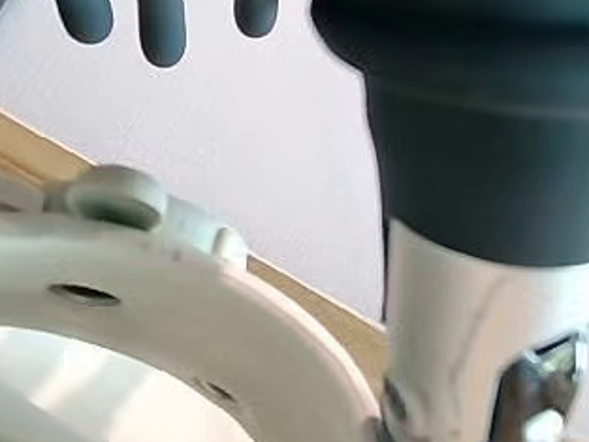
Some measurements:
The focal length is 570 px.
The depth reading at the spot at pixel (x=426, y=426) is 84 millimetres.
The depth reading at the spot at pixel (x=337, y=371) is 107 millimetres.
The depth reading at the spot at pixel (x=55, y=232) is 101 millimetres.
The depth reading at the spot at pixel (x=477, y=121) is 55 millimetres.
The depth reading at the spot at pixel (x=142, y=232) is 98 millimetres.
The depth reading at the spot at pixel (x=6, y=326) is 113 millimetres.
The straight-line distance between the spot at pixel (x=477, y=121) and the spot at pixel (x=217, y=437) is 102 millimetres.
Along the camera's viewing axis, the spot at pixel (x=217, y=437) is 131 millimetres out.
